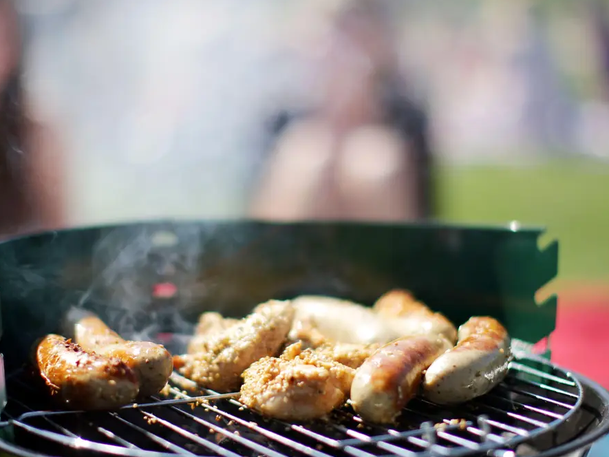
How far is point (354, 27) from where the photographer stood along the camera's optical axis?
629cm

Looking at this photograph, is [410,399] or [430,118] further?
[430,118]

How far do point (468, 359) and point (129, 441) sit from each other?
977 mm

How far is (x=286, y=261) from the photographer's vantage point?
3.34 meters

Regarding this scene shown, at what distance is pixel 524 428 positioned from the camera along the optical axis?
2.29m

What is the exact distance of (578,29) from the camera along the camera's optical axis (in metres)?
7.22

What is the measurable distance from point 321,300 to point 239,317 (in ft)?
1.44

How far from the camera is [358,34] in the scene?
248 inches

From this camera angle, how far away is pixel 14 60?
18.2 ft

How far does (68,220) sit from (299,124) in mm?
1817

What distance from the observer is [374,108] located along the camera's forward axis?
6.21 m

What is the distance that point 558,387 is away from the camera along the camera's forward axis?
2.70 m

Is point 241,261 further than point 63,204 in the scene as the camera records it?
No

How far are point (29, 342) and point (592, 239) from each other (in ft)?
19.3

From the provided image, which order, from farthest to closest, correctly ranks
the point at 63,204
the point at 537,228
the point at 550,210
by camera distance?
1. the point at 550,210
2. the point at 63,204
3. the point at 537,228

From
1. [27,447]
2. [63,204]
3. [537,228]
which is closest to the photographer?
[27,447]

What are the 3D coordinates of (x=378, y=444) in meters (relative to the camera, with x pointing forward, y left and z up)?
(2.15, -0.19, -0.57)

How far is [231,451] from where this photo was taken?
2.13 m

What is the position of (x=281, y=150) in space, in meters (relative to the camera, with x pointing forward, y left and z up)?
(6.11, 0.18, 0.58)

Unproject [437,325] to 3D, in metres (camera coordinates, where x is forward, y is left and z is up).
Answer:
(2.74, -0.44, -0.32)

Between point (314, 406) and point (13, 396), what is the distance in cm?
98

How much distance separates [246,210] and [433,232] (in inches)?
119

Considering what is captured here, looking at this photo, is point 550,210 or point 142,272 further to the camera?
point 550,210
